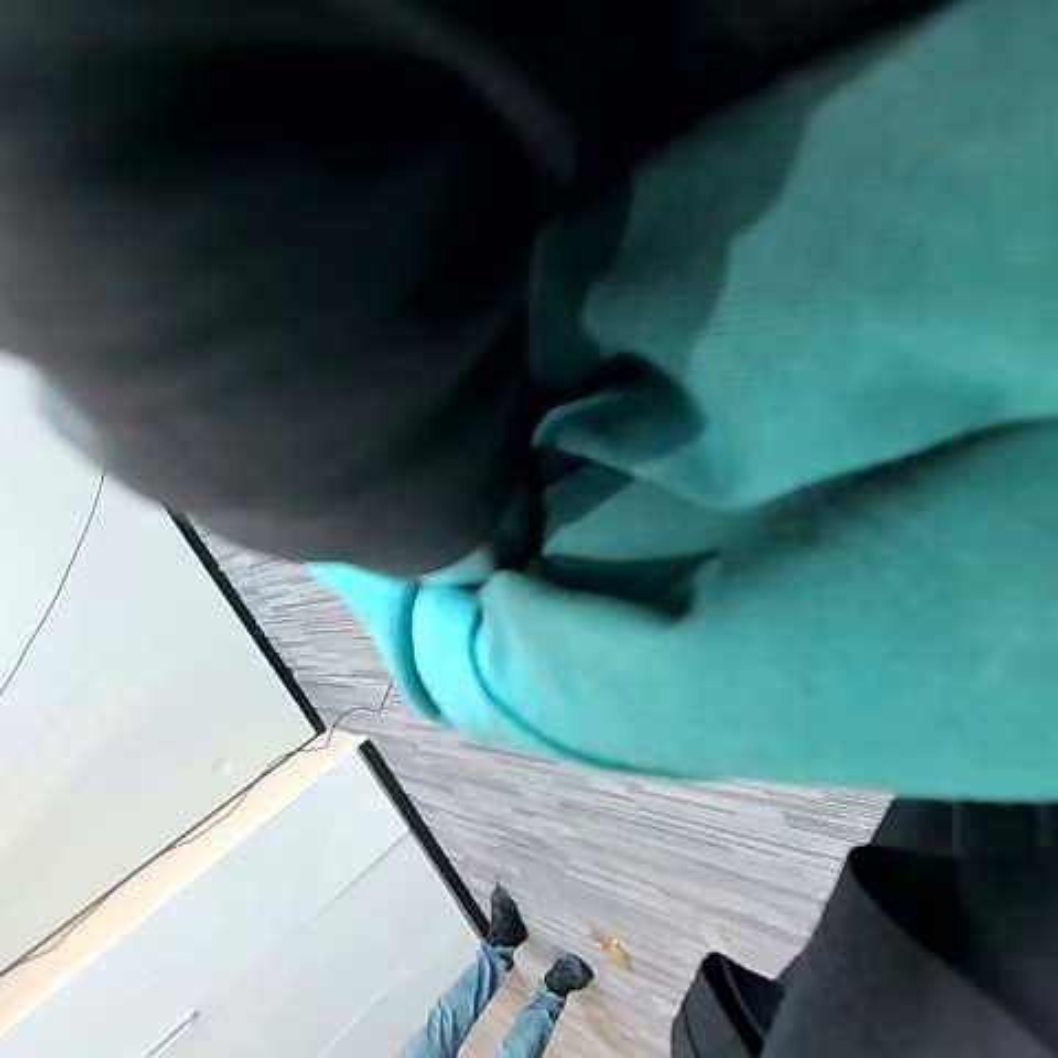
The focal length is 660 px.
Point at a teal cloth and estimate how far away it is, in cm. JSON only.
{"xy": [884, 358], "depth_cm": 5.9}
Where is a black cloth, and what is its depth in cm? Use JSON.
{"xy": [247, 219], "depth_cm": 5.2}
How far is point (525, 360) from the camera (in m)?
0.076
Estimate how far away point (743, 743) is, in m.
0.075
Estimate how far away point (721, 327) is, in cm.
6.4
